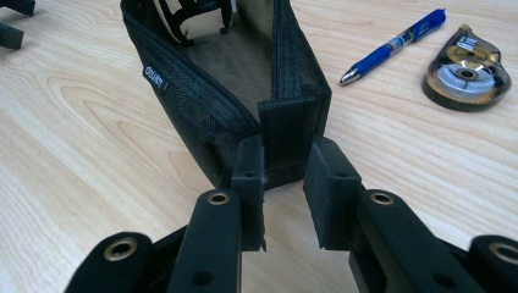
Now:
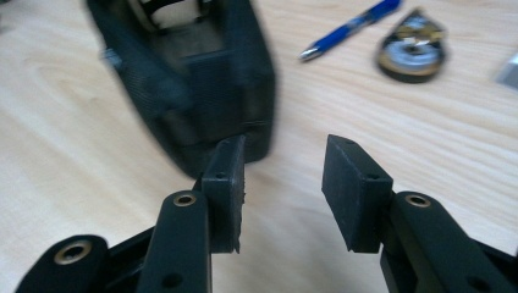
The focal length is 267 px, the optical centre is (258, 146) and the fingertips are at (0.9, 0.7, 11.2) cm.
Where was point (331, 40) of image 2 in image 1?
[373, 62]
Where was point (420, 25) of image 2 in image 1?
[473, 46]
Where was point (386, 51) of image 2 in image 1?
[437, 76]
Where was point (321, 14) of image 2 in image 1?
[356, 31]
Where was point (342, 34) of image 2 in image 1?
[385, 55]
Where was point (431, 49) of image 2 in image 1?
[489, 74]
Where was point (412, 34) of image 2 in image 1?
[464, 57]
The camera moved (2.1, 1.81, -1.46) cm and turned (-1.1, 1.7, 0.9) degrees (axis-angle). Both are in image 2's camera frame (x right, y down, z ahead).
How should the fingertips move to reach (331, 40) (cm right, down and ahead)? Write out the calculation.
Same point in image 1: (373, 62)
Lens distortion: small
Corrected for the turn = (373, 62) rotated by (1.1, -1.7, -0.9) degrees = (363, 56)
Shift in x = 363 − 331 = 32 px
Pixels from centre = 363 − 258 = 105 px
Depth = (focal length × move right − pixels from centre × move ahead) ÷ shift = (267 × 2.1 − 105 × (-1.46)) ÷ 32 = (560.7 − (-153.3)) ÷ 32 = 714 ÷ 32 = 22.3 cm
Right of the camera = (x − centre x) × depth ÷ focal length = (331 − 258) × 22.3 ÷ 267 = 6.1 cm
Down from the camera = (y − centre y) × depth ÷ focal length = (40 − 146) × 22.3 ÷ 267 = -8.9 cm
From the fingertips = (right, down, depth) − fingertips = (6.1, -8.9, 22.3) − (0.9, 0.7, 11.2) = (5.2, -9.6, 11.1) cm
Would closing now pinch that exact spot? no
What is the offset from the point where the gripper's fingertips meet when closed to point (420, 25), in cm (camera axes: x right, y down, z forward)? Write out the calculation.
Same point in image 1: (473, 46)
Lens distortion: small
Corrected for the turn = (473, 46) rotated by (1.1, -1.7, -0.9) degrees = (460, 39)
Shift in x = 460 − 420 = 40 px
Pixels from centre = 460 − 258 = 202 px
Depth = (focal length × move right − pixels from centre × move ahead) ÷ shift = (267 × 2.1 − 202 × (-1.46)) ÷ 40 = (560.7 − (-294.92)) ÷ 40 = 855.62 ÷ 40 = 21.4 cm
Right of the camera ≈ 13.2 cm
Down from the camera ≈ -9.9 cm
From the fingertips = (right, down, depth) − fingertips = (13.2, -9.9, 21.4) − (0.9, 0.7, 11.2) = (12.3, -10.6, 10.2) cm
Would closing now pinch that exact spot? no
